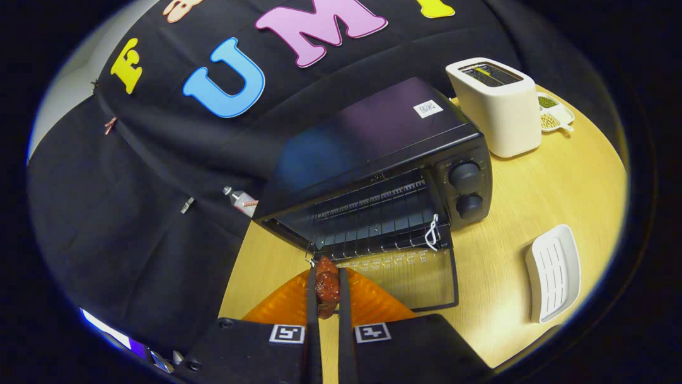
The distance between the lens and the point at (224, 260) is 881 millimetres.
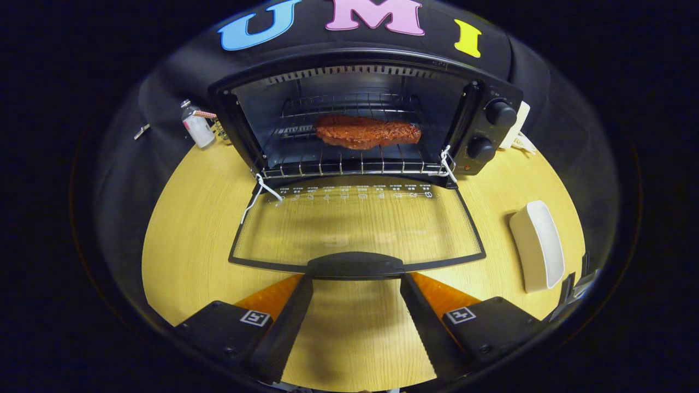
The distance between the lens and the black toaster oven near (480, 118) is 132 millimetres.
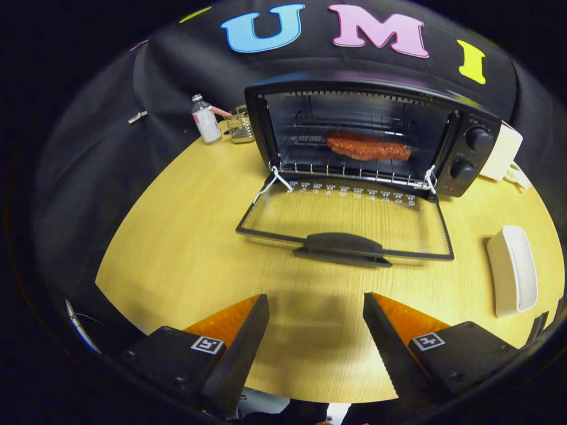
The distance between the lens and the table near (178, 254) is 279 millimetres.
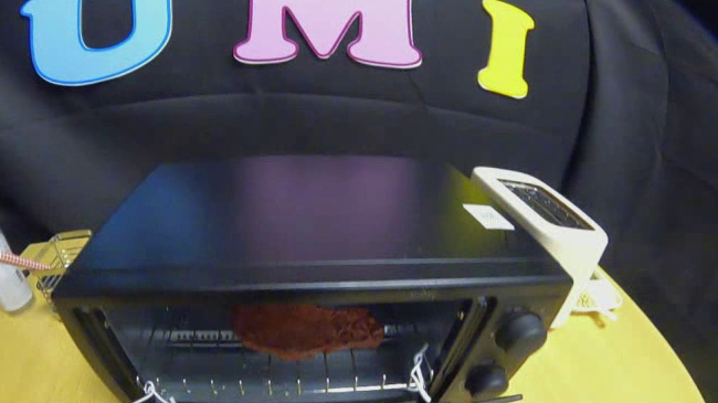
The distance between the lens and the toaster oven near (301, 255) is 191 millimetres.
